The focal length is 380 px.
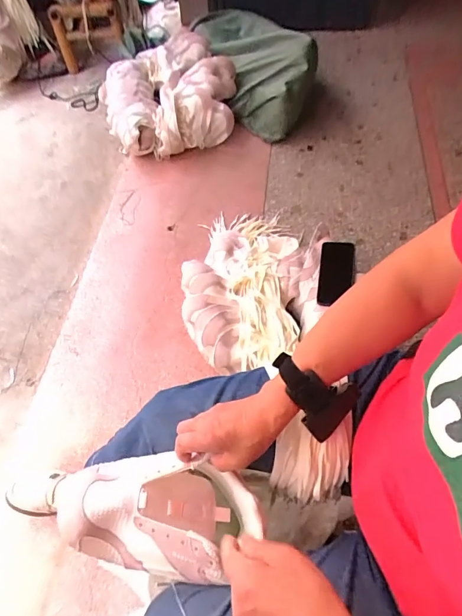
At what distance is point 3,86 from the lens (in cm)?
166.1

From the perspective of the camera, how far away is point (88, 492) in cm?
41.5

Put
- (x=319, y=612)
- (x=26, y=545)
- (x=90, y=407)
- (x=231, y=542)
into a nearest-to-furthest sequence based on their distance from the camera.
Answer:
1. (x=319, y=612)
2. (x=231, y=542)
3. (x=26, y=545)
4. (x=90, y=407)

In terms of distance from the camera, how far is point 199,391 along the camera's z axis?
0.50m

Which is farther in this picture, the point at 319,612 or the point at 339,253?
the point at 339,253

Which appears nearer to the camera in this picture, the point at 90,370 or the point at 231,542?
the point at 231,542

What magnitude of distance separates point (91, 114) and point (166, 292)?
37.65 inches

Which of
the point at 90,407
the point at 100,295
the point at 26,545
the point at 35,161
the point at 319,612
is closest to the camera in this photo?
the point at 319,612

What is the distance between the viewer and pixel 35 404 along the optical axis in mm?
931

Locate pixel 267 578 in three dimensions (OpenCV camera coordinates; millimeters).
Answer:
(27, 200, 278)

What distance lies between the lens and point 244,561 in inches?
11.77

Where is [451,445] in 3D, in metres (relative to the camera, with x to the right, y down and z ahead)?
(0.135, 0.084, 0.230)

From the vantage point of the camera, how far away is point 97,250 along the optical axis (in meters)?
1.17

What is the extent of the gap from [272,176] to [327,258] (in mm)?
484

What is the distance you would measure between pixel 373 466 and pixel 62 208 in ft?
4.24

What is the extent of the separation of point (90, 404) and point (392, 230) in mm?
999

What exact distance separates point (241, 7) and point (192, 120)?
0.71m

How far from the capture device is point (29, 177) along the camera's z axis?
142.3cm

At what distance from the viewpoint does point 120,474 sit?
45.8 cm

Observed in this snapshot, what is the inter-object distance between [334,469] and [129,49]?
5.944 ft

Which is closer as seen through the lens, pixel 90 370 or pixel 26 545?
pixel 26 545

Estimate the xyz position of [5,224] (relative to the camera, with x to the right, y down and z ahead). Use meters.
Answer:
(-0.763, -0.282, 1.271)

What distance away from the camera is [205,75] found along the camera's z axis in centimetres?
126.6
